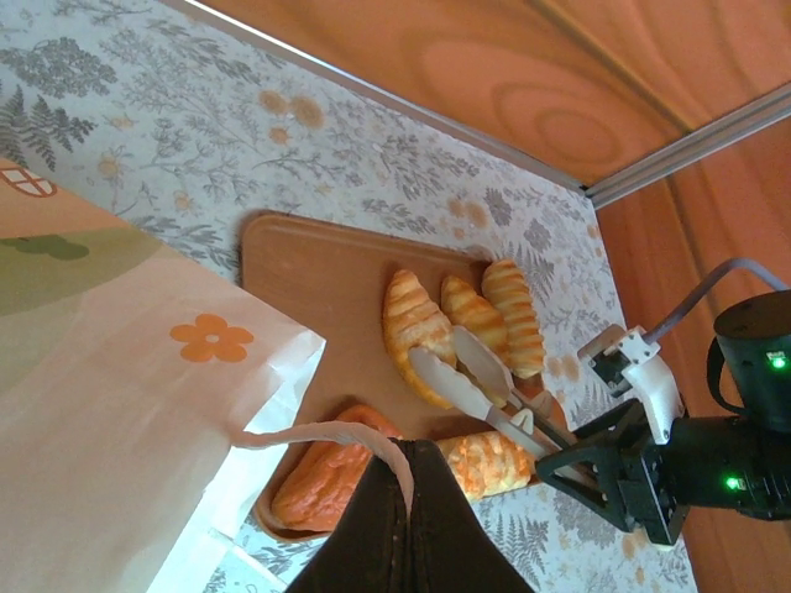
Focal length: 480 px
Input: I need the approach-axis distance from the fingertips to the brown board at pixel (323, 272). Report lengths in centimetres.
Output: 34.7
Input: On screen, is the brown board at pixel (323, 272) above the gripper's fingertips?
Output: yes
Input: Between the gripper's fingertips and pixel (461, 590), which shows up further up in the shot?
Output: the gripper's fingertips
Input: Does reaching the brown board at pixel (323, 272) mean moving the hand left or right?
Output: left
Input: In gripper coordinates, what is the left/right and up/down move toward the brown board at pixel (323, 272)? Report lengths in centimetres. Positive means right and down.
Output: -7.4, 11.1
